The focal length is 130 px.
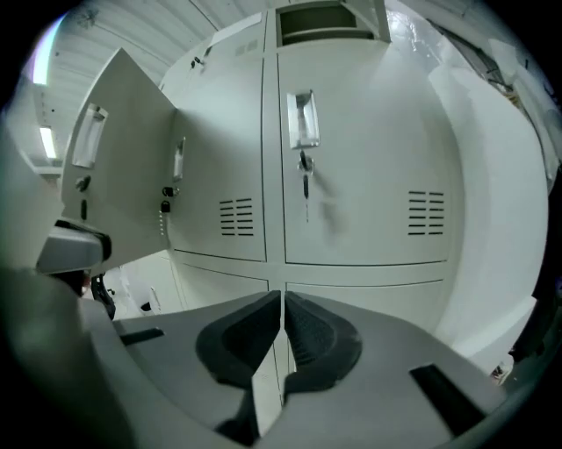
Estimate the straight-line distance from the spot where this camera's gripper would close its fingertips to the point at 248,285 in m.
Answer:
0.14

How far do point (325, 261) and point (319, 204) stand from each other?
80mm

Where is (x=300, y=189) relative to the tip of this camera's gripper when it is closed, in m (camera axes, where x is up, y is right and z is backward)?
(0.103, 0.033, -0.071)

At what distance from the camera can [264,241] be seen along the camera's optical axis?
0.20m

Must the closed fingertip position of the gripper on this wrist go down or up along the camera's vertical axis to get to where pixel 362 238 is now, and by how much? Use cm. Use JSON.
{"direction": "up", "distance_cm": 3.7}

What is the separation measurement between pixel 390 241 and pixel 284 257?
152 mm

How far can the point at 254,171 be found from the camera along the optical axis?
19.6 centimetres

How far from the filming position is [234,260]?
22.3 cm

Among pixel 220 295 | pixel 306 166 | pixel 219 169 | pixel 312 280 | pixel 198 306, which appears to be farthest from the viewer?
pixel 198 306

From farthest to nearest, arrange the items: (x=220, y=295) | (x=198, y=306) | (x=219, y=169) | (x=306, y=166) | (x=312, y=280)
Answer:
(x=198, y=306) > (x=220, y=295) > (x=219, y=169) > (x=312, y=280) > (x=306, y=166)

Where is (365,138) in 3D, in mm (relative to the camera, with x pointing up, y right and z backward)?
(118, 114, -143)

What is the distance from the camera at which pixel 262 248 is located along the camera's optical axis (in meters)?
0.20

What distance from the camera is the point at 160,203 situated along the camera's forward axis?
237 millimetres

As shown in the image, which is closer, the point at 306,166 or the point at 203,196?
the point at 306,166

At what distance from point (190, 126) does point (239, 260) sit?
1.086 feet

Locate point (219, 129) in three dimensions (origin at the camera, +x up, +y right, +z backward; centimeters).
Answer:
(18.6, -11.9, -20.9)

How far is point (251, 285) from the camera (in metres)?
0.22

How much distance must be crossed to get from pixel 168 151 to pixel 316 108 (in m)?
0.38

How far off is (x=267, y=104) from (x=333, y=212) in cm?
20.9

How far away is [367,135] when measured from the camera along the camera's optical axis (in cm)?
14.2

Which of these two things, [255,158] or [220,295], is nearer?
[255,158]

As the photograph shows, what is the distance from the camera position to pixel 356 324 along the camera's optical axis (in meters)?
0.05

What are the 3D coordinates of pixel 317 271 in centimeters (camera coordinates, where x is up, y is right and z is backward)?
(-6.6, 5.1, -18.2)

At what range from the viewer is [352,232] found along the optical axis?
0.16 m

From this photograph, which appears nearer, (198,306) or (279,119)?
(279,119)

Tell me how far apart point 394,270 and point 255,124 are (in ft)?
1.02

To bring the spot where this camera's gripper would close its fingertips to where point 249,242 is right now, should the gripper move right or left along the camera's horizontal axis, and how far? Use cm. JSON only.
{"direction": "left", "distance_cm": 4.5}
